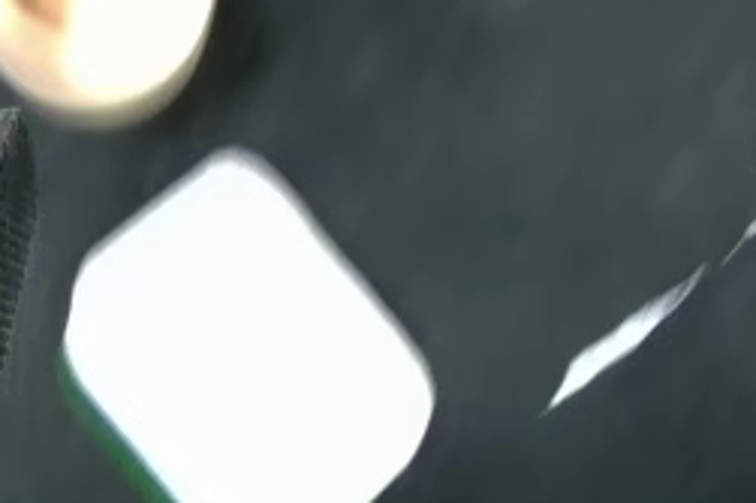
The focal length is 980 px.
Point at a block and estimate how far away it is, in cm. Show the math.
Position in the image: (248, 371)
Edge pixels: (137, 458), (358, 277)
Size in pixels = sqrt((358 - 137)^2 + (458 - 277)^2) = 286 px
Physical size: about 6.9 cm
Depth = focal length * physical size / size in pixels = 980 * 6.9 / 286 = 23.6 cm
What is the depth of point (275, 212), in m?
0.245
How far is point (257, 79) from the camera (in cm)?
26.0
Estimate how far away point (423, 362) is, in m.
0.260
